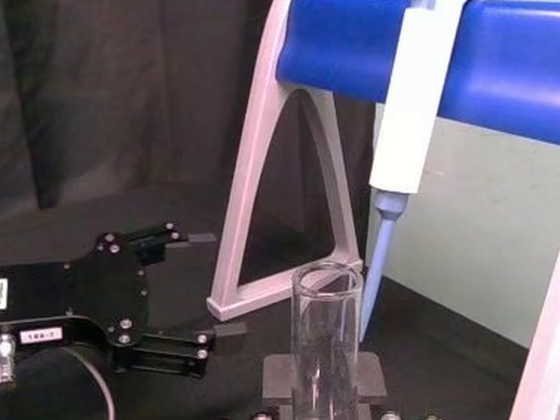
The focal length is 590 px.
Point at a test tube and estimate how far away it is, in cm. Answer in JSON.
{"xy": [326, 296], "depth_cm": 13.4}
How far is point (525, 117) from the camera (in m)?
0.299
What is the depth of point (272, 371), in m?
0.150
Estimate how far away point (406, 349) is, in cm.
47.6
